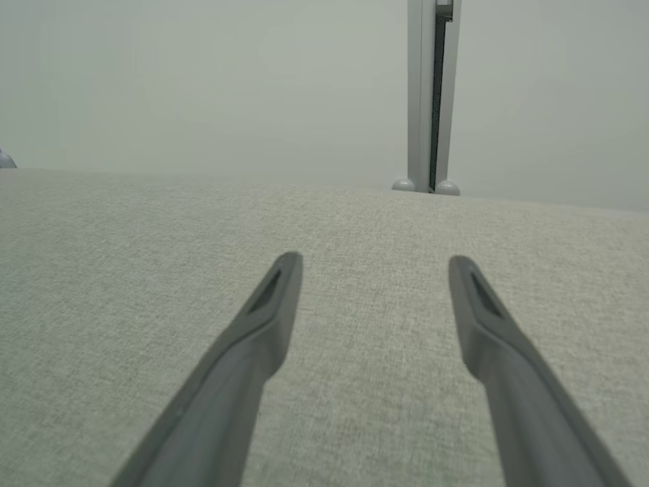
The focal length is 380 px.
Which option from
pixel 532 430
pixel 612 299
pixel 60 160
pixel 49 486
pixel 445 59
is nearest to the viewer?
pixel 532 430

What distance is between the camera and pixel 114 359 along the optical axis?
0.177 m

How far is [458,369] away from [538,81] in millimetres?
466

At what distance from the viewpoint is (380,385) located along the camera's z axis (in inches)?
5.73

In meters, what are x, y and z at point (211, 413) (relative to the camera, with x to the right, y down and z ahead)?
(-0.019, 0.028, 0.065)

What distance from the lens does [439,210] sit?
0.883 ft

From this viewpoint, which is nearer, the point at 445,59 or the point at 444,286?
the point at 444,286

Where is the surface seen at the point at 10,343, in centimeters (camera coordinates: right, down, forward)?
(-14.9, 4.8, 19.4)

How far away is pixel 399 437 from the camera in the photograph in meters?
0.127

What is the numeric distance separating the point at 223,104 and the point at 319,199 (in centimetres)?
42.5

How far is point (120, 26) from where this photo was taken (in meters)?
0.647

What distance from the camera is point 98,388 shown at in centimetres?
16.4

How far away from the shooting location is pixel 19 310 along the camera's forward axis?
0.708 ft

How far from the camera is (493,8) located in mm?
434

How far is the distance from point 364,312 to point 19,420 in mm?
144

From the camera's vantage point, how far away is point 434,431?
0.127 m

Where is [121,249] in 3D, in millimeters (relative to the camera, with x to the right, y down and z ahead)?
(-129, 4, 260)

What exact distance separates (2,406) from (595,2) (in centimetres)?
60.9

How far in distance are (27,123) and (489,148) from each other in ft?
3.087

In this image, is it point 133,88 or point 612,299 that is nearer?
point 612,299

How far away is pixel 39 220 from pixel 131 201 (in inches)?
2.61

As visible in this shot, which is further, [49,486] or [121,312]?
[121,312]

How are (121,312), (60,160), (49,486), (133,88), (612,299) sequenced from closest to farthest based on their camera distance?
(49,486)
(612,299)
(121,312)
(133,88)
(60,160)
